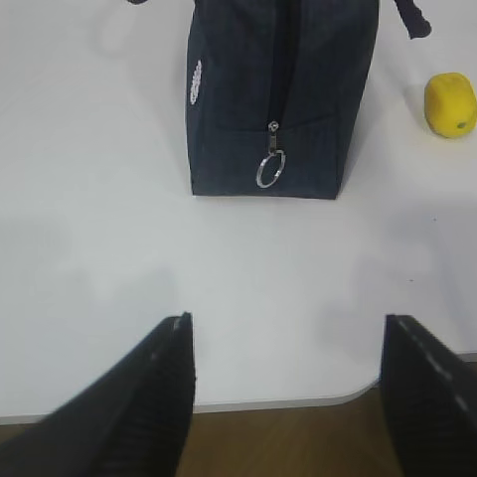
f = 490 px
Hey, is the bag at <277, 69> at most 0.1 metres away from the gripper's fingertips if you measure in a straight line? No.
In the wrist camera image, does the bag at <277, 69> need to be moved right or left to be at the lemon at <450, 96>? Right.
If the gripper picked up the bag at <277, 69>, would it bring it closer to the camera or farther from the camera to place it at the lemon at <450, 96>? Farther.
